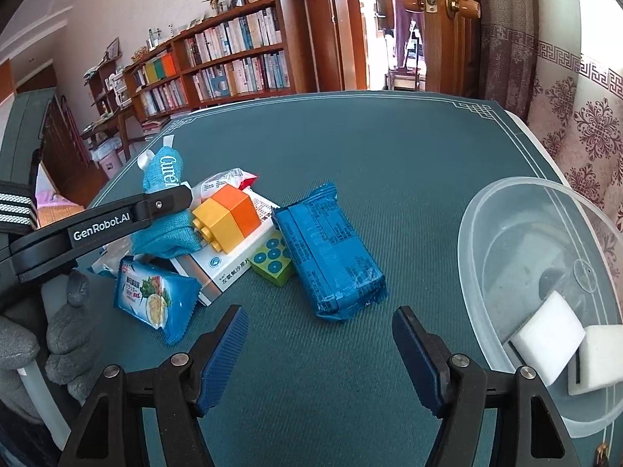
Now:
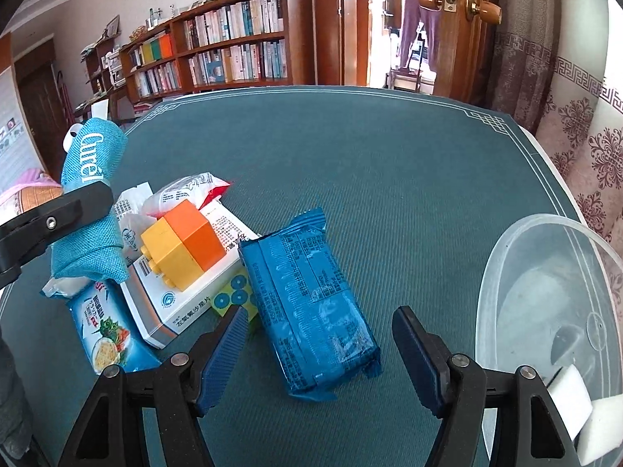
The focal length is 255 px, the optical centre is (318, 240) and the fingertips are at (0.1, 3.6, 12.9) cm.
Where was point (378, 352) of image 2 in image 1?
[384, 281]
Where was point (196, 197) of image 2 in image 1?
[233, 184]
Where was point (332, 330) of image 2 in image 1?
[347, 263]
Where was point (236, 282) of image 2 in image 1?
[271, 244]
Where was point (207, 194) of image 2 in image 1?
[240, 183]
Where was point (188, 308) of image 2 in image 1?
[232, 268]
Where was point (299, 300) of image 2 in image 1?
[321, 244]
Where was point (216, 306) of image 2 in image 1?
[256, 262]
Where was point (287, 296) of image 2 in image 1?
[313, 241]
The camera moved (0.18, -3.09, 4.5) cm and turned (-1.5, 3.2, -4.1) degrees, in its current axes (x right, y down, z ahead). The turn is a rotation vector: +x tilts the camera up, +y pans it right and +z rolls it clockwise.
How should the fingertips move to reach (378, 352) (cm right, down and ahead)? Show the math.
Match in image 1: (384, 281)
Lens distortion: too large to triangulate
Estimated depth ≈ 11.1 cm
Right of the camera ≈ 2.8 cm
Down from the camera ≈ 5.3 cm
From the fingertips = (right, down, depth) - fingertips = (2.8, 5.3, 11.1) - (0.1, 3.6, 12.9) = (2.7, 1.7, -1.8) cm
Between the fingers? maybe
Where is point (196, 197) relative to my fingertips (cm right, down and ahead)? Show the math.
Match in image 1: (233, 184)
Lens distortion: small
Corrected for the turn = (233, 184) rotated by (1.5, -3.2, 4.1) degrees = (221, 169)
Parallax in y = 169 - 197 = -28 px
Pixels from centre = 169 - 240 = -71 px
Depth = (focal length × move down - pixels from centre × move ahead) / parallax = (255 × (-3.09) - (-71) × 4.5) / (-28) = (-787.95 - (-319.5)) / (-28) = -468.45 / (-28) = 16.7 cm
Right of the camera ≈ -8.8 cm
Down from the camera ≈ -3.1 cm
From the fingertips = (right, down, depth) - fingertips = (-8.8, -3.1, 16.7) - (0.1, 3.6, 12.9) = (-8.9, -6.7, 3.8) cm
Between the fingers? no
